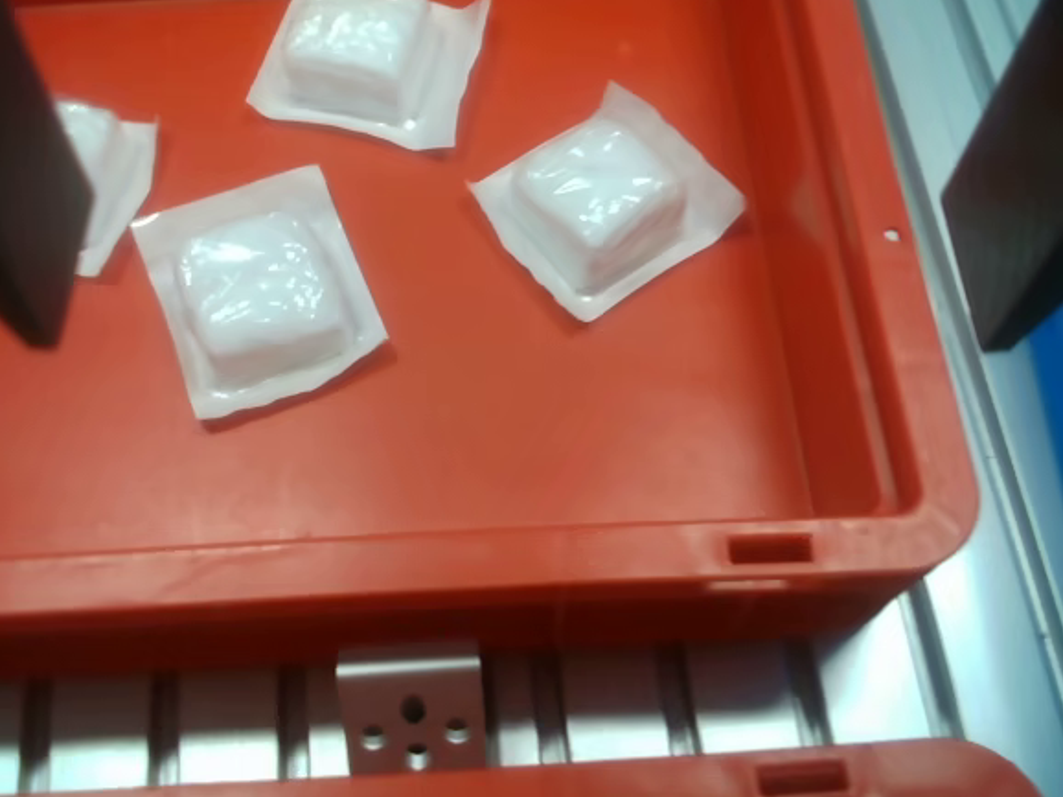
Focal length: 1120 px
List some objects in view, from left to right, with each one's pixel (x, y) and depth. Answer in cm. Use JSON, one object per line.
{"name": "white packaged gauze pad", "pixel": [116, 157], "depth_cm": 42.2}
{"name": "white packaged gauze pad", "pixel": [263, 297], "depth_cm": 37.6}
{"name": "metal bracket", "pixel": [420, 707], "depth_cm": 32.1}
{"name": "white packaged gauze pad", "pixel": [611, 203], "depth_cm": 38.8}

